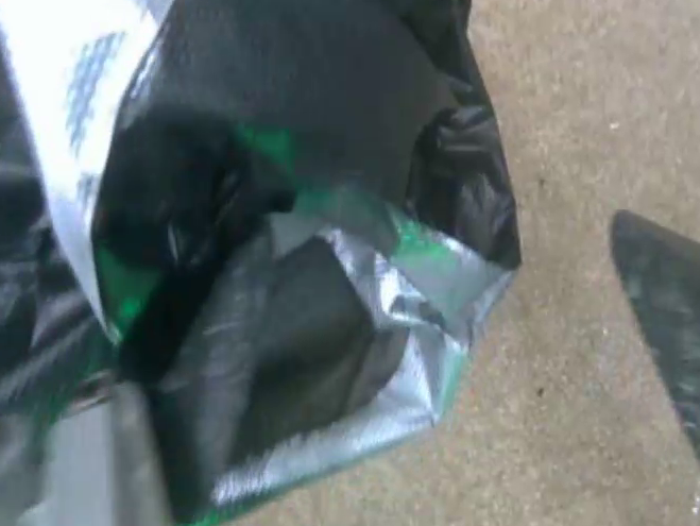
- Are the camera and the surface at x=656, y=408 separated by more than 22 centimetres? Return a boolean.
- true
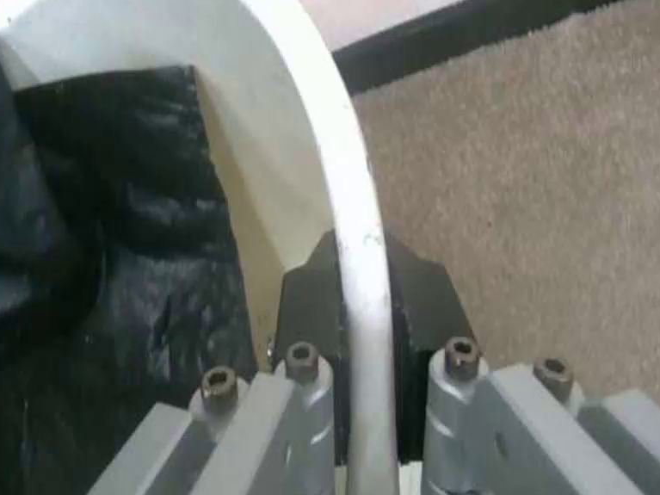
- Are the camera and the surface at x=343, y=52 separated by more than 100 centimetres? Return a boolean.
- false
